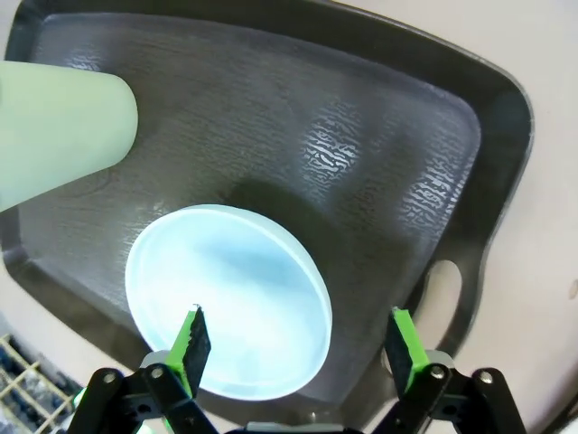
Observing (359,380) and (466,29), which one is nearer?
(466,29)

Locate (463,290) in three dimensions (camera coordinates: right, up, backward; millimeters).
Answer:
(91, -35, -153)

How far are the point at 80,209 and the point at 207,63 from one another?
15.6 cm

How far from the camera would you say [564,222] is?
15.1cm

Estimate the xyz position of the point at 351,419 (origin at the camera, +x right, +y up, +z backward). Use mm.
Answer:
(46, -148, -214)

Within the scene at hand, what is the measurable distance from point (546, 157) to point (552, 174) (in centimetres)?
1.1

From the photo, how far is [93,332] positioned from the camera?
0.814ft

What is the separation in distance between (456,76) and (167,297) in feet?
0.61

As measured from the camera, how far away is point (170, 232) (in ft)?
0.48

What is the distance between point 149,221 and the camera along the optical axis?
0.21m

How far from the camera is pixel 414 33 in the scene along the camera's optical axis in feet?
0.40

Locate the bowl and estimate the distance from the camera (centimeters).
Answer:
[227, 299], 15.5 centimeters

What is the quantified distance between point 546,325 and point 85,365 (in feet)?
1.51

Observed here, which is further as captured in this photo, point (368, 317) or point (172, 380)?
point (368, 317)

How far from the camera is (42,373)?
211.7 cm

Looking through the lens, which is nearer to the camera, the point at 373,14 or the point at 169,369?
the point at 169,369

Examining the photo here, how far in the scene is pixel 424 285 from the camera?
18.1 cm

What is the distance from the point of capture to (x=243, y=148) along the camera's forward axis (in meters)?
0.18
